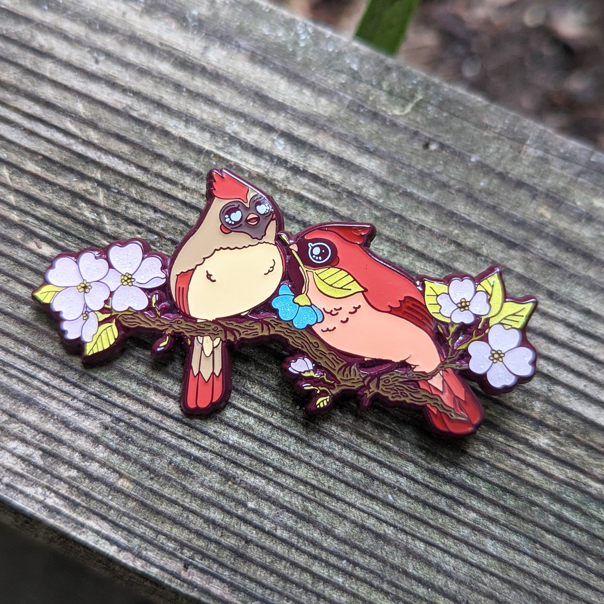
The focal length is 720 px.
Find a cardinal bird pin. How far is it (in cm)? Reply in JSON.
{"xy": [297, 310], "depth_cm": 9.0}
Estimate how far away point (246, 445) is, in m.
0.087
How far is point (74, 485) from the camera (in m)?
0.083
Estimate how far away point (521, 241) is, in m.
0.093
